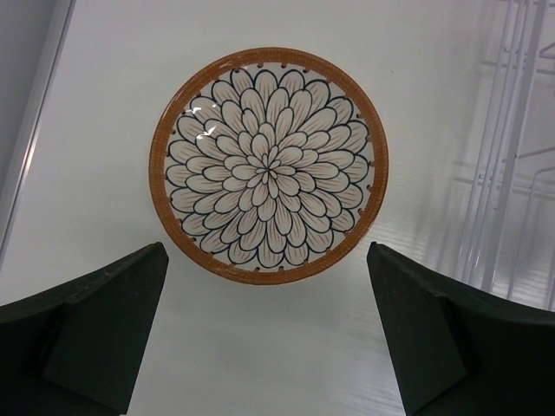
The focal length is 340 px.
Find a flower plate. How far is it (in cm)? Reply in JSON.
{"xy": [270, 165], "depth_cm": 31.3}
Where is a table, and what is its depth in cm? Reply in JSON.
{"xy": [105, 87], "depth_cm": 35.3}
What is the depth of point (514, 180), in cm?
29.1
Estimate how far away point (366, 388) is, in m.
0.289
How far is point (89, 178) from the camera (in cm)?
34.5
